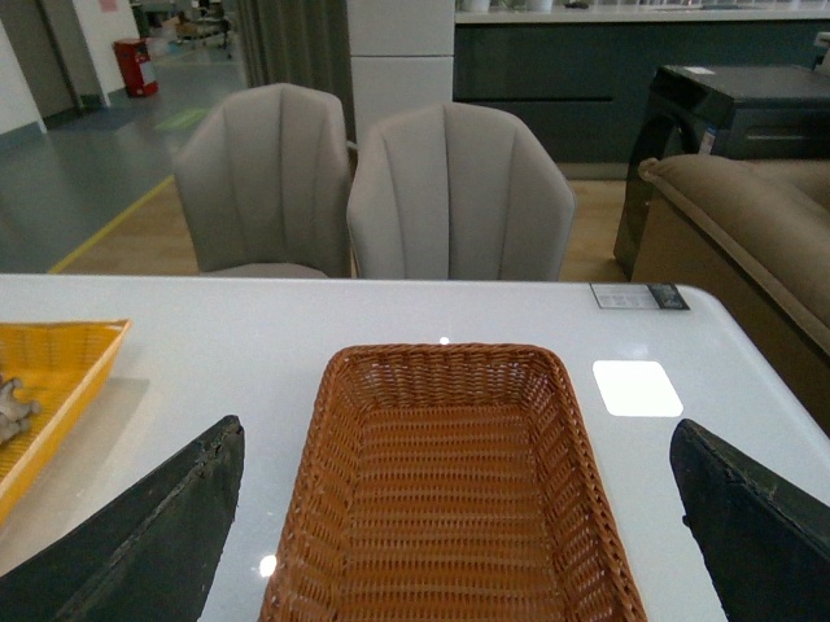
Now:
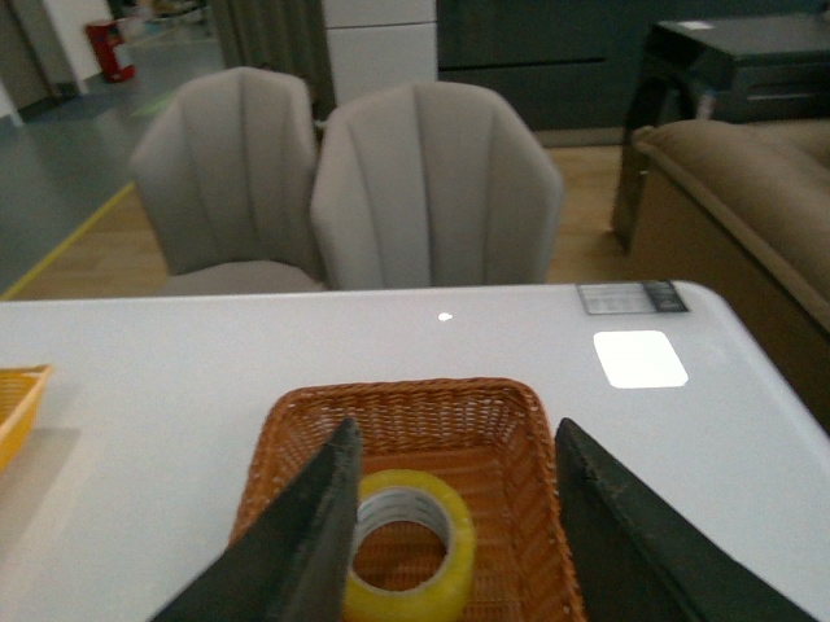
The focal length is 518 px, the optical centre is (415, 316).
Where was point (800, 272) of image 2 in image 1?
[791, 291]
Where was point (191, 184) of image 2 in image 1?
[227, 187]
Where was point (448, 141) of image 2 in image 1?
[473, 157]
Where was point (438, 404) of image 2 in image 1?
[473, 365]
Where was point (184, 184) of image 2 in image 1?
[221, 187]
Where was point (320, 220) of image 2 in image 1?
[354, 221]
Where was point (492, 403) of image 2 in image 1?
[519, 366]
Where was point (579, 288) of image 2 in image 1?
[591, 286]
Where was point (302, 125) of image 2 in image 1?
[337, 138]
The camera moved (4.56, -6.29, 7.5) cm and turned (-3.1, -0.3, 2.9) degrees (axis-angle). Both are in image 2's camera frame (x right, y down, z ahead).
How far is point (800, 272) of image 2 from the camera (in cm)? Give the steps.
Same point in image 1: (791, 291)
Lens distortion: small
Corrected for the turn = (791, 291) rotated by (3.1, 0.3, -2.9) degrees = (795, 243)
Shift in y = 243 − 272 = -29 px
Pixels from centre = 243 − 316 = -73 px
Depth = (focal length × move down − pixels from centre × move ahead) / shift = (518 × (-6.29) − (-73) × 7.5) / (-29) = (-3258.22 − (-547.5)) / (-29) = -2710.72 / (-29) = 93.5 cm
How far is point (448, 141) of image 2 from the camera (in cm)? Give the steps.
Same point in image 1: (473, 157)
Lens distortion: small
Corrected for the turn = (473, 157) rotated by (3.1, 0.3, -2.9) degrees = (468, 123)
Shift in x = 468 − 448 = 20 px
Pixels from centre = 468 − 415 = 53 px
Depth = (focal length × move right − pixels from centre × move ahead) / shift = (518 × 4.56 − 53 × 7.5) / 20 = (2362.08 − 397.5) / 20 = 1964.58 / 20 = 98.2 cm
